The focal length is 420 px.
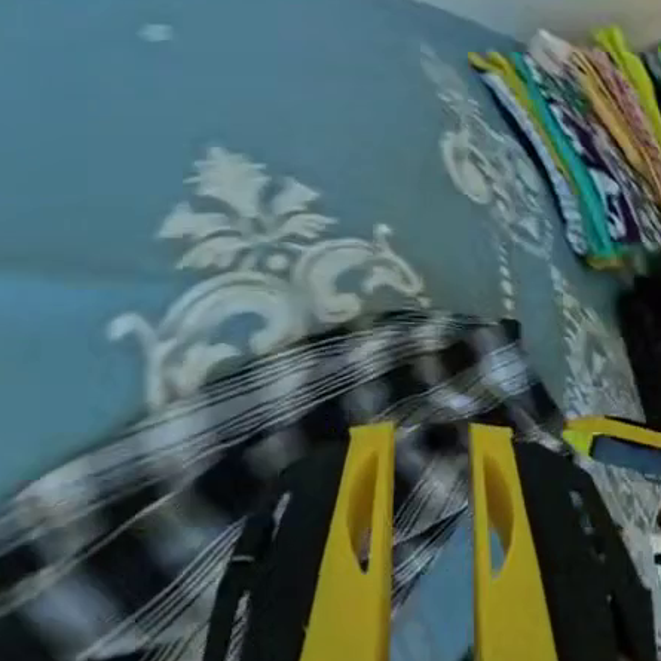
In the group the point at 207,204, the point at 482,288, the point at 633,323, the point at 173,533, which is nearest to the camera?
the point at 173,533

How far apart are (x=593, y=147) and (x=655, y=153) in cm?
9.1

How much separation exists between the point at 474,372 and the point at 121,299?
288 millimetres

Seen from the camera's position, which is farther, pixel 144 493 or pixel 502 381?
pixel 502 381

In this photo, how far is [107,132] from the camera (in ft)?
0.857

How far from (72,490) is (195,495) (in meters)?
0.068

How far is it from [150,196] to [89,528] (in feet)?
0.655

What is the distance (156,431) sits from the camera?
22.2 cm

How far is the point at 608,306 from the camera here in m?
0.609

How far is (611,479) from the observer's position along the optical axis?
18.28 inches

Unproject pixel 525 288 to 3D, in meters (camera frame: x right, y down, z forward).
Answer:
(0.228, -0.059, 0.468)

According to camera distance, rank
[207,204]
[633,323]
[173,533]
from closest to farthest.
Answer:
1. [173,533]
2. [207,204]
3. [633,323]

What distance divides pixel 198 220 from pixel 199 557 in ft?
0.681

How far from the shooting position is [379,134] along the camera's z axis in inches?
16.06

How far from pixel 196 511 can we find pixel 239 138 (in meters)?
0.266

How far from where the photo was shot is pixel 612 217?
518mm

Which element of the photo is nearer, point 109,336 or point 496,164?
point 109,336

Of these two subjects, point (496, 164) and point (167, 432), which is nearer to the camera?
point (167, 432)

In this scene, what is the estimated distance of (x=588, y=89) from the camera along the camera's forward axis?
48.3 centimetres

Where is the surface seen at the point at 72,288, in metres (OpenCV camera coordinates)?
(-0.149, -0.031, 0.223)

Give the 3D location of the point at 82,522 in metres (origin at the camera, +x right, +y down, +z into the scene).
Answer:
(-0.133, 0.087, 0.183)

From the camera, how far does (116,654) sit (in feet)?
0.520

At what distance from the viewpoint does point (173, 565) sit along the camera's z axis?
19.3 cm
